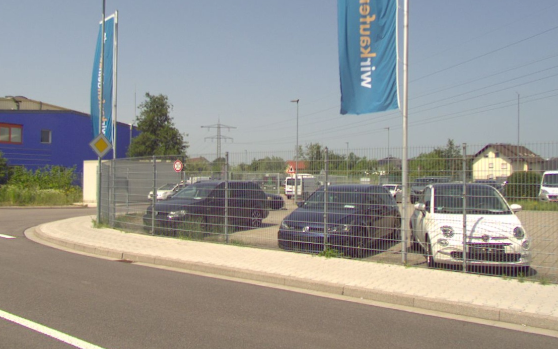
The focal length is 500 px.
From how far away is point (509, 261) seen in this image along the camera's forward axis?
8471mm

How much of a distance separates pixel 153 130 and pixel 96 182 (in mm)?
14281

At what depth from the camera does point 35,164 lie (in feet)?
133

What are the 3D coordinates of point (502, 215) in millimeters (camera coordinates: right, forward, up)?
(3804, 9071, -676)

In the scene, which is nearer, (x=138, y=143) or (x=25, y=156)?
(x=25, y=156)

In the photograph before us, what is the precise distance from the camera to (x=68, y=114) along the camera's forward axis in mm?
43317

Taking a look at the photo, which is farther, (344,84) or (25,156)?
(25,156)

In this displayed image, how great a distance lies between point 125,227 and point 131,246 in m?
4.36

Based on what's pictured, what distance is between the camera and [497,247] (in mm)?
8246

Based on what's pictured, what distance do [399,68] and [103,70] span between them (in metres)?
9.57

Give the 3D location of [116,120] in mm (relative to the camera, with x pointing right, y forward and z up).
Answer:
(-6148, 18122, 1983)

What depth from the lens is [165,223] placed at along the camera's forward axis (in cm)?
1252

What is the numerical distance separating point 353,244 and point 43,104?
1882 inches

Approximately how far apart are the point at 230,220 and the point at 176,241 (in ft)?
4.96

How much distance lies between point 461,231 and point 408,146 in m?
1.63

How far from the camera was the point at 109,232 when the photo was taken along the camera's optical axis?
44.8ft

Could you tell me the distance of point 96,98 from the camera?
1843 centimetres

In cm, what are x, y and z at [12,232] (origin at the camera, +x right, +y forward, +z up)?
(-834, 1470, -179)

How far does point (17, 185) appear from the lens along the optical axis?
3578 cm

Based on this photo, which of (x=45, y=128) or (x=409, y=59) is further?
(x=45, y=128)

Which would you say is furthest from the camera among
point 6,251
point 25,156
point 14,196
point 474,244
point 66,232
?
point 25,156

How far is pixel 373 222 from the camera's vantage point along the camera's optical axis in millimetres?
9233

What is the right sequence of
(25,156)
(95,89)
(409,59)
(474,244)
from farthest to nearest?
(25,156)
(95,89)
(409,59)
(474,244)
